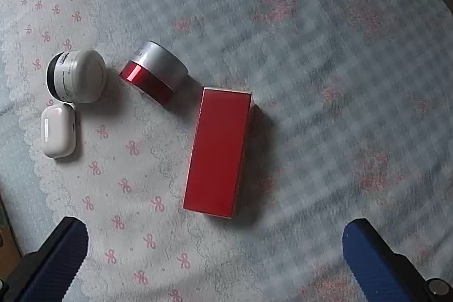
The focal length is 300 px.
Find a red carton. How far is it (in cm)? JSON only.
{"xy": [218, 144], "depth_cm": 24.2}
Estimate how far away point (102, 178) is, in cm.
29.4
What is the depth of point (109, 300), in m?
0.27
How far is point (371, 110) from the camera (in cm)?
25.5
